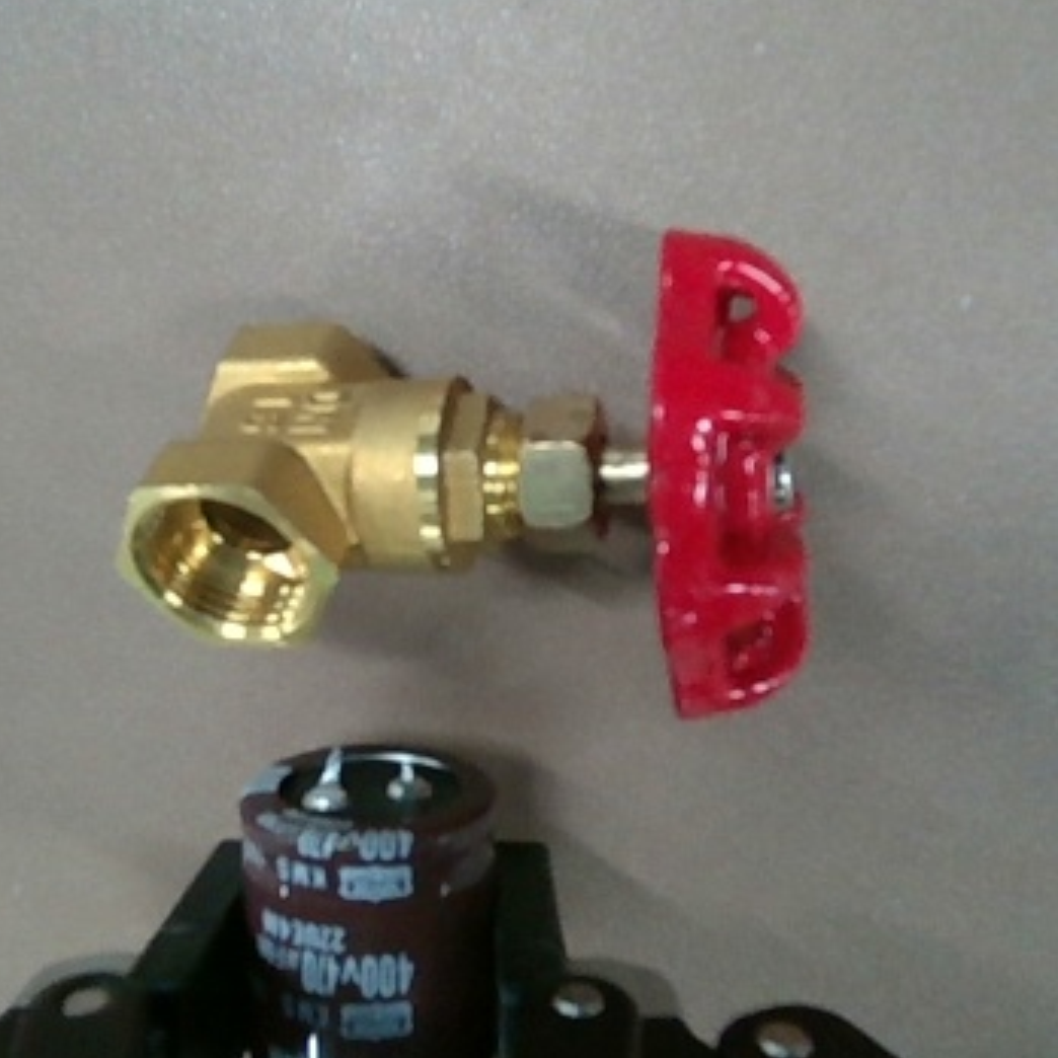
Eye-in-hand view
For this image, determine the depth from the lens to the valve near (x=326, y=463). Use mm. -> 130mm
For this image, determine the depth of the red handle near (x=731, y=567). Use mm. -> 110mm
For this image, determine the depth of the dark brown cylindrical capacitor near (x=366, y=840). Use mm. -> 123mm
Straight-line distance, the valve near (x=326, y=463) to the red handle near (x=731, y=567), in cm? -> 4.5cm
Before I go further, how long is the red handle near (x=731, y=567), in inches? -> 1.8in
